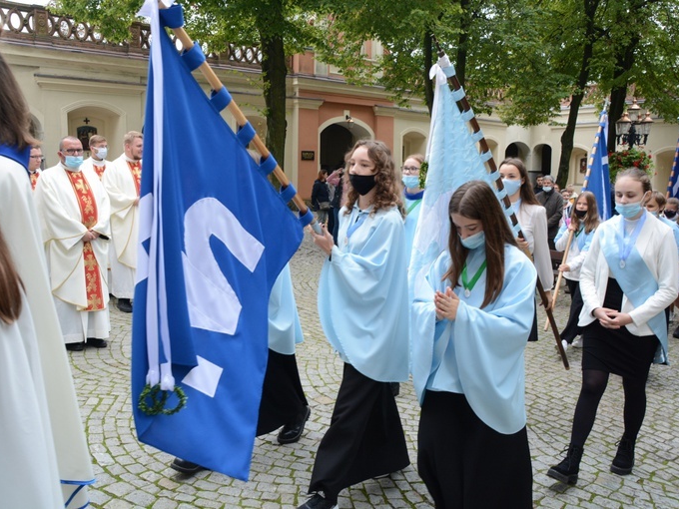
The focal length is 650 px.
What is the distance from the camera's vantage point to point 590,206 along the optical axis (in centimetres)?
725

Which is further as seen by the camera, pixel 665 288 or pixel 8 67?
pixel 665 288

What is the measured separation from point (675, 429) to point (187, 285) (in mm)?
4199

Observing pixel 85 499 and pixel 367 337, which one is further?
pixel 367 337

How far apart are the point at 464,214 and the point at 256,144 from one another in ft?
3.11

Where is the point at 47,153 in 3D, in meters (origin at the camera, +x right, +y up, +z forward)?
(-7.85, 2.72, 17.37)

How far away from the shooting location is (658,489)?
3893 millimetres

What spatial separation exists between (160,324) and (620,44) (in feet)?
60.7

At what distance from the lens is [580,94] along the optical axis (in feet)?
56.4

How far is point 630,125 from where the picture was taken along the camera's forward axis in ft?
50.4

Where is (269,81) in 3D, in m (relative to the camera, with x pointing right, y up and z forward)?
(-1.57, 3.86, 14.52)

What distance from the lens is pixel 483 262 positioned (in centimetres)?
294

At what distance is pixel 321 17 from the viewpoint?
15697 mm

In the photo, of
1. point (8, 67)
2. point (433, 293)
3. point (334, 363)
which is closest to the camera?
point (8, 67)

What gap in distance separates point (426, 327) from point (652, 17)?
57.5 feet

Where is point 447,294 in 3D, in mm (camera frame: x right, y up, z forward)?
(459, -172, 2783)

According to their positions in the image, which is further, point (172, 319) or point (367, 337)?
point (367, 337)

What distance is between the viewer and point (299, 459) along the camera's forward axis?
401 cm

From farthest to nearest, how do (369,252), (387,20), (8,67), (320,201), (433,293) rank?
(320,201) → (387,20) → (369,252) → (433,293) → (8,67)

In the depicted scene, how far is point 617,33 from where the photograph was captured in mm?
16798

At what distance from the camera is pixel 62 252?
673 cm

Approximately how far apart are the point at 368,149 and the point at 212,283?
60.8 inches

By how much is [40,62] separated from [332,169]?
11671 millimetres
